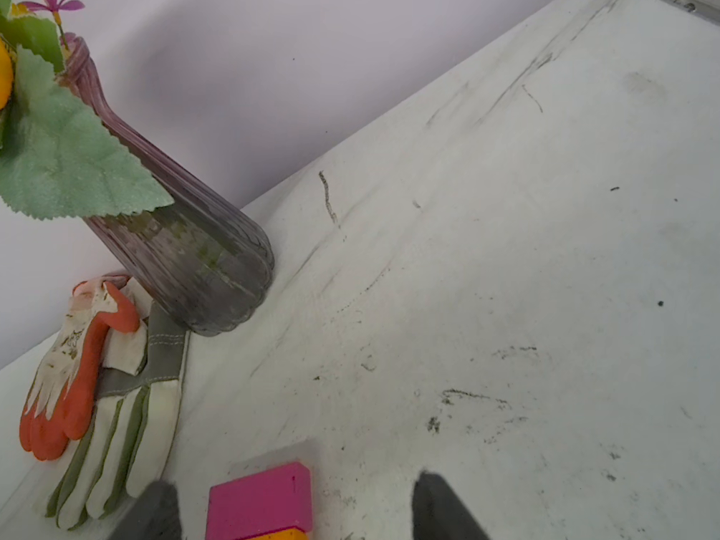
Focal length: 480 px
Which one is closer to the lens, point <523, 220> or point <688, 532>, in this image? point <688, 532>
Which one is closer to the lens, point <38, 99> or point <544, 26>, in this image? point <38, 99>
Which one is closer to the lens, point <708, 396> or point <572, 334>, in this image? point <708, 396>
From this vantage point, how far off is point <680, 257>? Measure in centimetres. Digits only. 26.7
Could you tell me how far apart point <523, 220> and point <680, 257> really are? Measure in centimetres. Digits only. 8.1
